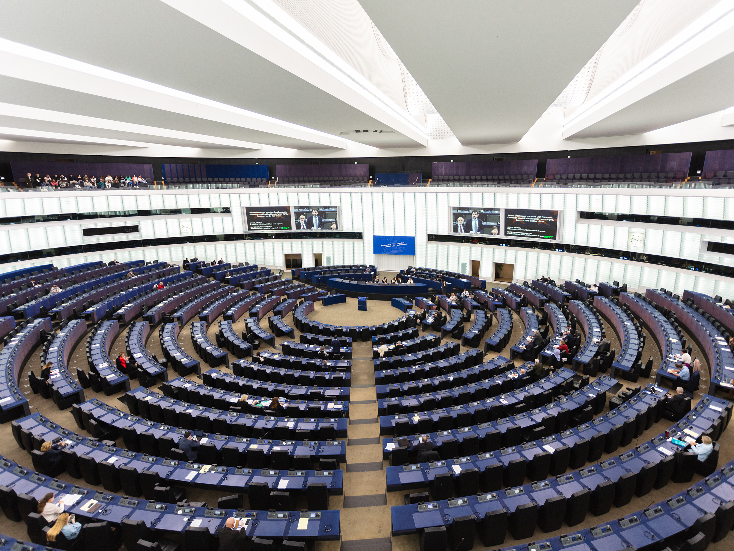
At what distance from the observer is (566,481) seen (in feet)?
24.6

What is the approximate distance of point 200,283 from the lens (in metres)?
26.9

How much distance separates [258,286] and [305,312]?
545 centimetres

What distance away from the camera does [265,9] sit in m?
10.4

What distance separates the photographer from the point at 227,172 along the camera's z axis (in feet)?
120

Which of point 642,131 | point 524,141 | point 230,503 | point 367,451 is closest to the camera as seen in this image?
point 230,503

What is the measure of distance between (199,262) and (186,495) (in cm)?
2507

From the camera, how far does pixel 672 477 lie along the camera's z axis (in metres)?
8.17

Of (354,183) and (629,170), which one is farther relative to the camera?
(354,183)

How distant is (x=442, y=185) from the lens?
31.0m

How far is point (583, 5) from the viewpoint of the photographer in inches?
293

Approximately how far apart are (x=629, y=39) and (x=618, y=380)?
1371 cm

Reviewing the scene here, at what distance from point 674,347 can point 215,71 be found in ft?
60.0

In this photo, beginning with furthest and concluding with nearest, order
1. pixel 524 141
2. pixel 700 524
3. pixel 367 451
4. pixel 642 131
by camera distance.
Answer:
pixel 524 141 → pixel 642 131 → pixel 367 451 → pixel 700 524

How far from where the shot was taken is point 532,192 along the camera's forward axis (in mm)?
27299

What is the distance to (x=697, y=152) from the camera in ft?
76.4

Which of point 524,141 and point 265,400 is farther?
point 524,141

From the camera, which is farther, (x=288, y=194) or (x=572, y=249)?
(x=288, y=194)

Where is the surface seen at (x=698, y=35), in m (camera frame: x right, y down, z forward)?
(10.29, -7.45, 11.19)

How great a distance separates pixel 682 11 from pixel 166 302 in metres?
25.8

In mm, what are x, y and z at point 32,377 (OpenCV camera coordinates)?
(-11225, 3432, 12967)

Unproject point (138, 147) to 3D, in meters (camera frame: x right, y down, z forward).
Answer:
(-18.91, -10.62, 31.57)

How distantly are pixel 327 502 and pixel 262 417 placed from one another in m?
3.62
